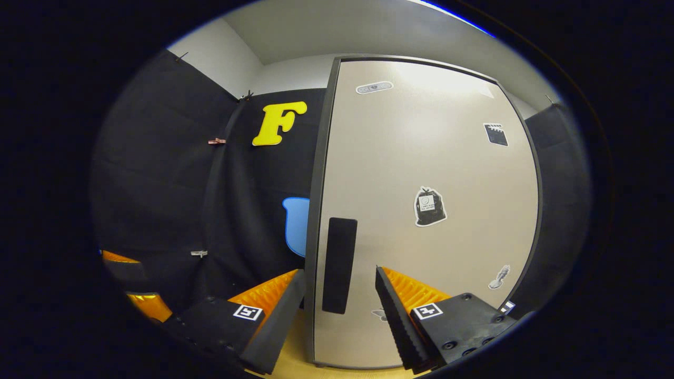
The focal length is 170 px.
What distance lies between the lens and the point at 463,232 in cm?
15.2

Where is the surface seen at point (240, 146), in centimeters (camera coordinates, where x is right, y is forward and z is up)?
(-44.0, 64.0, 24.2)

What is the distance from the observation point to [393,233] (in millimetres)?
174

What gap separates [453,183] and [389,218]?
0.298 feet

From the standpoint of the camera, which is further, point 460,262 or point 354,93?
point 354,93

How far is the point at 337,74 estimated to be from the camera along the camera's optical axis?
0.223 m

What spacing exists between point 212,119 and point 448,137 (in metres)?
0.912

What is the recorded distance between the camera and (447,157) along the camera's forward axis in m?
0.167

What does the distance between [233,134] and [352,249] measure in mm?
818

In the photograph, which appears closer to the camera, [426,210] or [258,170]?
[426,210]

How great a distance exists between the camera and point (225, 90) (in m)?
0.594

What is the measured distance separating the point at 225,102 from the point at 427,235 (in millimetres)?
1037

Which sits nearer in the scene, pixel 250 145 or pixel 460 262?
pixel 460 262

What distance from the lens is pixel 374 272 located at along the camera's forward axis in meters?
0.170

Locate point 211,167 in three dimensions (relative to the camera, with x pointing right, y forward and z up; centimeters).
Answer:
(-57.4, 59.3, 13.7)

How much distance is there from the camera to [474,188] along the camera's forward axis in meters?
0.153

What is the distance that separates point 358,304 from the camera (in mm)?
164
